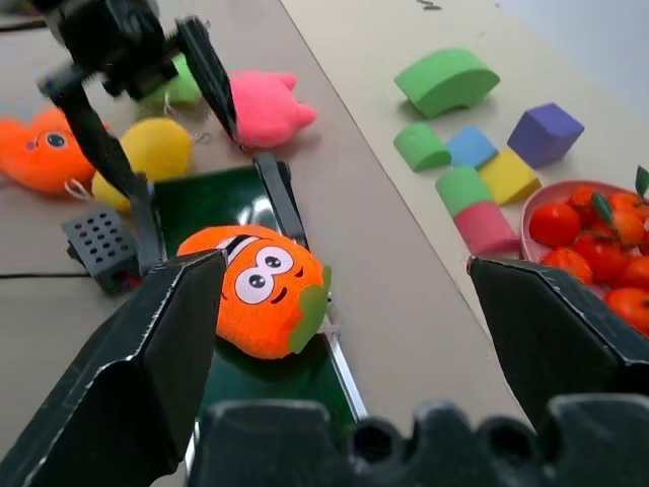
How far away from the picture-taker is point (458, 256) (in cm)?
37.2

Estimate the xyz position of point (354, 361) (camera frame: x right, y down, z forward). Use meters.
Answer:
(0.027, 0.091, 0.302)

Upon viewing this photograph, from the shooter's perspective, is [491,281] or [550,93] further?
[550,93]

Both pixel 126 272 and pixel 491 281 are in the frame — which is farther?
pixel 126 272

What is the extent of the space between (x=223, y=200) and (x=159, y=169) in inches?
3.54

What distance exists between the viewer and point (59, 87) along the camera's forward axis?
0.232 metres

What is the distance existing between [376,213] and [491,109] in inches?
10.01

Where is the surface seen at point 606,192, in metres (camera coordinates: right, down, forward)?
(0.298, -0.050, 0.411)

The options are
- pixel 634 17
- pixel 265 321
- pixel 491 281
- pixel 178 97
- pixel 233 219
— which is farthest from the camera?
pixel 634 17

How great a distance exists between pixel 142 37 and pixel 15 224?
21.6 cm

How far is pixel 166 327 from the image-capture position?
0.064m

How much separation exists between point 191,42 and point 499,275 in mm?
237

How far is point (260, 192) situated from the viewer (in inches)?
12.22

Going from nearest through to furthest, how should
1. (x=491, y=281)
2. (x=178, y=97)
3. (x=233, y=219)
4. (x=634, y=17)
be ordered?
1. (x=491, y=281)
2. (x=233, y=219)
3. (x=178, y=97)
4. (x=634, y=17)

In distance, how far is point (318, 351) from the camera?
0.788 feet

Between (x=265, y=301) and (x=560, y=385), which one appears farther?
(x=265, y=301)

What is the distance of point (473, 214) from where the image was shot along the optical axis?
0.379 meters

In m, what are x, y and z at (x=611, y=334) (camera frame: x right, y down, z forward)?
(0.045, 0.014, 0.061)

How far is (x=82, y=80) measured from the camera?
0.779 ft

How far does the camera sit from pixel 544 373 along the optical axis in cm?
7.3

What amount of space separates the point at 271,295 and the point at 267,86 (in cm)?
28.1

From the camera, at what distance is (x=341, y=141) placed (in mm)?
456

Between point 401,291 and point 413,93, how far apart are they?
0.248 meters
